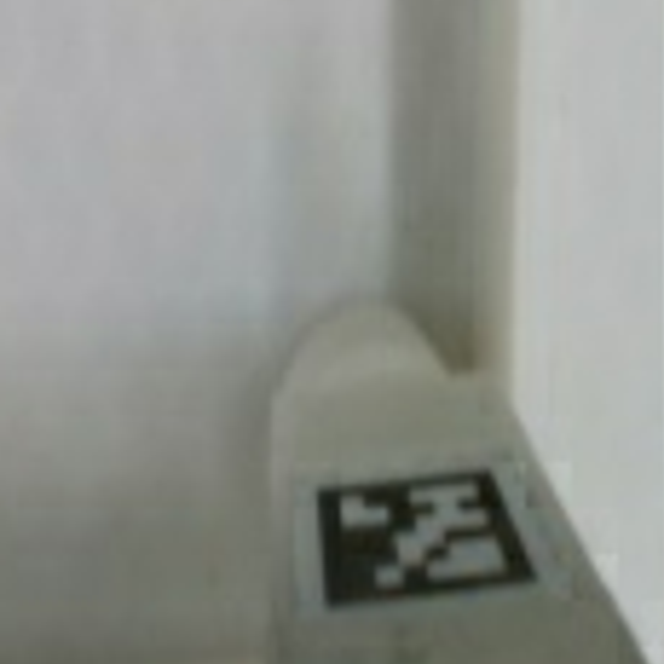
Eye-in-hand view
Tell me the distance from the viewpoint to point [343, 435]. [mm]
96 millimetres
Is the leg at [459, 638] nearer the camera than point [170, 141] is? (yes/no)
Yes
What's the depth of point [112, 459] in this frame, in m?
0.153 metres
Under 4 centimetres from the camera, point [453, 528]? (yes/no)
No
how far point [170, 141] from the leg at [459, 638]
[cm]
9.4 centimetres
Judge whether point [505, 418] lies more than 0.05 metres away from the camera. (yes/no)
Yes
